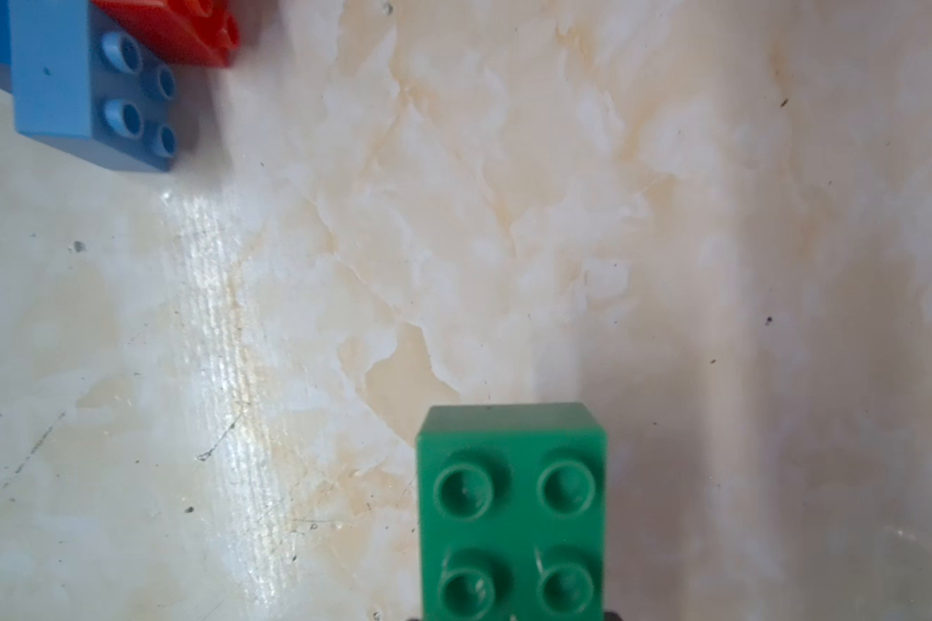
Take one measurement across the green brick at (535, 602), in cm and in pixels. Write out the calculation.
True span ≈ 3.1 cm
Opposite edges: (424, 606), (602, 601)
Span in pixels = √((602 - 424)² + (606 - 601)²) = 178 px
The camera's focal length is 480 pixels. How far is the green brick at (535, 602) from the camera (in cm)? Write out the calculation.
Distance = focal length · true span / span in pixels = 480 · 3.1 / 178 = 8.4 cm
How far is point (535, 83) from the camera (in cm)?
16.2
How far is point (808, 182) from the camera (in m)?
0.175
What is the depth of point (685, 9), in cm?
16.4
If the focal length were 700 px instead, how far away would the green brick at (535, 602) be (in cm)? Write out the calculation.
Distance = focal length · true span / span in pixels = 700 · 3.1 / 178 = 12.2 cm
